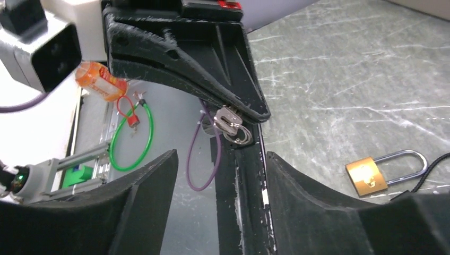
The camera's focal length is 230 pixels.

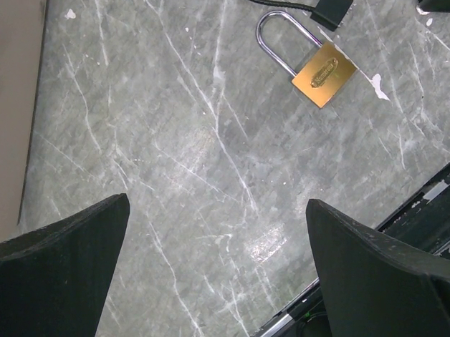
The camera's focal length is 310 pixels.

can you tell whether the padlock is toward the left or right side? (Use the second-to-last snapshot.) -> right
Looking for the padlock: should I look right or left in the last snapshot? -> right
